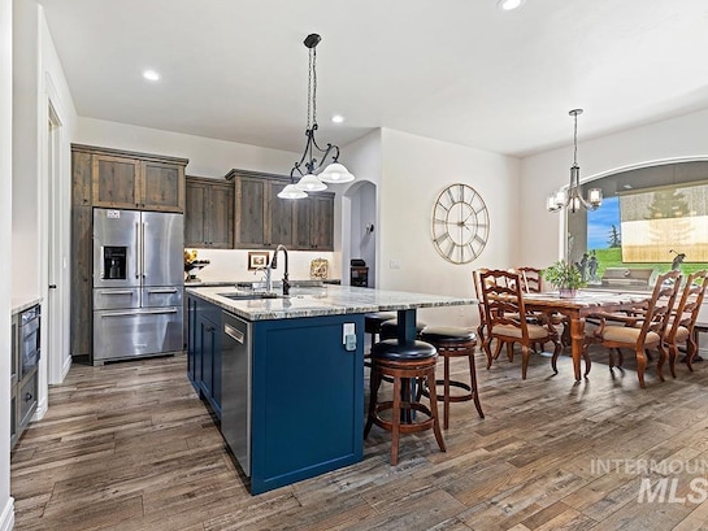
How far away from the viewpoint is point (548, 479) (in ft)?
6.88

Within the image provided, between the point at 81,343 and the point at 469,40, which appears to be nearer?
the point at 469,40

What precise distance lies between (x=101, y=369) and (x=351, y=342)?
345 centimetres

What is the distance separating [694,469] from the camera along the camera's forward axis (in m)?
2.22

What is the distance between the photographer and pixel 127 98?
4.42 m

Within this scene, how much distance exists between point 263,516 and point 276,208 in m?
4.66

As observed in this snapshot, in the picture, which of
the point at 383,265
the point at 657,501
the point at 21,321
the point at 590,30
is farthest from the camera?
the point at 383,265

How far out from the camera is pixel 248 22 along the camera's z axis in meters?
3.04

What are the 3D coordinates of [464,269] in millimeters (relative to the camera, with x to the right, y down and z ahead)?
(1769, 64, 6283)

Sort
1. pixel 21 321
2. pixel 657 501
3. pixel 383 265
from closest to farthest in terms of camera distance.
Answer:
pixel 657 501
pixel 21 321
pixel 383 265

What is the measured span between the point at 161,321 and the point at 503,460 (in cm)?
402

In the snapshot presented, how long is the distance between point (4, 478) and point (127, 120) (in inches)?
185

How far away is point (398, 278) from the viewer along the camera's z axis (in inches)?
218

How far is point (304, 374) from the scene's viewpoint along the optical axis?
2035mm

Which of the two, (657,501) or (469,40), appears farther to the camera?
(469,40)

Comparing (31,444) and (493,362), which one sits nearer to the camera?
(31,444)

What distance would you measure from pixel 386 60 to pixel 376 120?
1490 mm

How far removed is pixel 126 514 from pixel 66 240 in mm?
3483

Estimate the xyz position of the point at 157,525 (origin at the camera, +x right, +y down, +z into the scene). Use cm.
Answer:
(-86, 114, 169)

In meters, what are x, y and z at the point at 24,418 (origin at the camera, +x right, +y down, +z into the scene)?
(-2.08, 0.97, 2.43)

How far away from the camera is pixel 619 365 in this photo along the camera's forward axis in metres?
4.40

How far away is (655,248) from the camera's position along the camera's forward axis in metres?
5.44

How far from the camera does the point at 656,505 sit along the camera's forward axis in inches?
74.2
